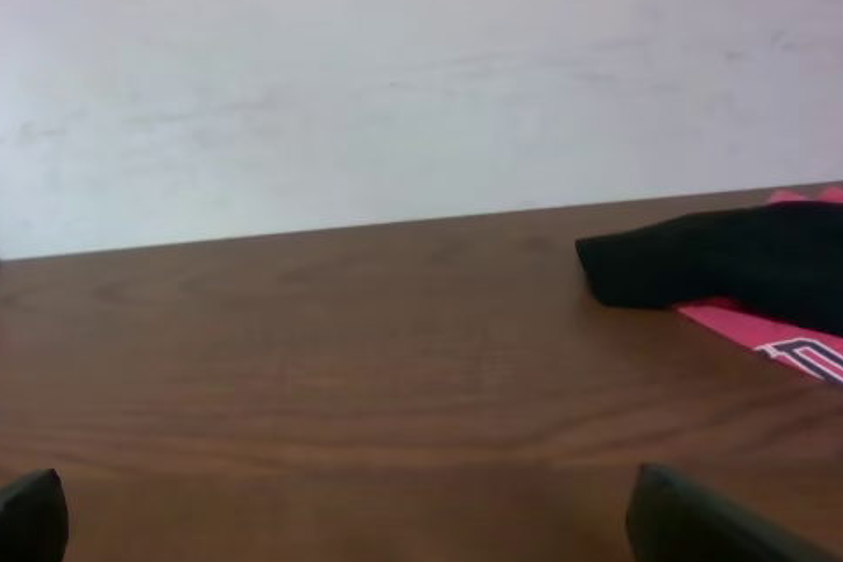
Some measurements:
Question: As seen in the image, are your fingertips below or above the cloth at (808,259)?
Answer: The fingertips appear below the cloth at (808,259) in the image.

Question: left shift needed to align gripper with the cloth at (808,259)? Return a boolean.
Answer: false

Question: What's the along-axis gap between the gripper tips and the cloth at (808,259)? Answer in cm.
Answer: 26.9 centimetres in the pointing direction.

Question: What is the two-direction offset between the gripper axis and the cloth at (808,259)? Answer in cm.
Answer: You'd move 29.4 centimetres to the right and 5.2 centimetres down.

